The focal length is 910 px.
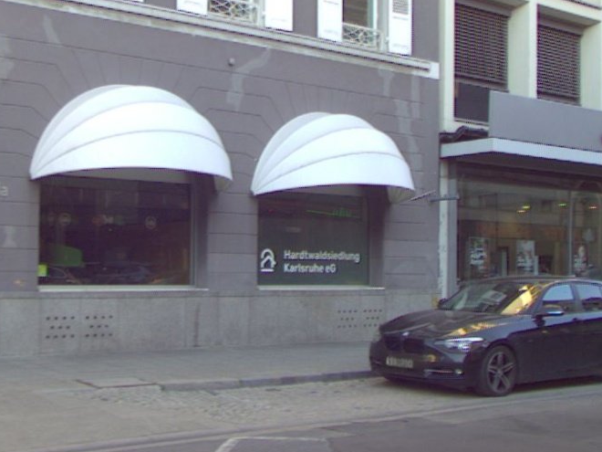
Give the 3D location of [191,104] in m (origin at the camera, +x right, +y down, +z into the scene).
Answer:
(-1.61, -1.69, 13.07)

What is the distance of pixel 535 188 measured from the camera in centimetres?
2151

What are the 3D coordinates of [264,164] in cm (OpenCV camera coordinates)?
(-62, -94, 1478)

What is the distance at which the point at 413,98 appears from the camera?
17.4m

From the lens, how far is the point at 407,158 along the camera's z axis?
17.3m

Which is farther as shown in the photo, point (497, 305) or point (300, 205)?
point (300, 205)

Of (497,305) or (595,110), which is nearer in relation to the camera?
(497,305)

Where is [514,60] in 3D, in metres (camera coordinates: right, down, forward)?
(4.39, -3.34, 20.16)

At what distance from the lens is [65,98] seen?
41.3 feet

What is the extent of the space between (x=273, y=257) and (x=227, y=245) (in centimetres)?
109

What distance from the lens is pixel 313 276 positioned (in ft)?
52.7

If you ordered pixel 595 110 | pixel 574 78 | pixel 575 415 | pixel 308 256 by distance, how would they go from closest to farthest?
pixel 575 415
pixel 308 256
pixel 595 110
pixel 574 78

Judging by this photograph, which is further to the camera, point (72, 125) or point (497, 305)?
point (497, 305)

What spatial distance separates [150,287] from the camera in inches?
530

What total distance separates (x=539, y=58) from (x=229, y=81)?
8.25 meters

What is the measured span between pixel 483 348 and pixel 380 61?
7270mm

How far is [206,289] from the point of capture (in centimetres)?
1409

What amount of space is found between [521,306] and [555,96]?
24.7 ft

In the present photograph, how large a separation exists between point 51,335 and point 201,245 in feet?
10.1

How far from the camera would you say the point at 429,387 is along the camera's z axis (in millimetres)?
11558

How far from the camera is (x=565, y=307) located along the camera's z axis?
11.8m

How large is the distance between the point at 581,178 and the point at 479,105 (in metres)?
3.23

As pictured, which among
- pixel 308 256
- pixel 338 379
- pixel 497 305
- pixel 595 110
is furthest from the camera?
pixel 595 110
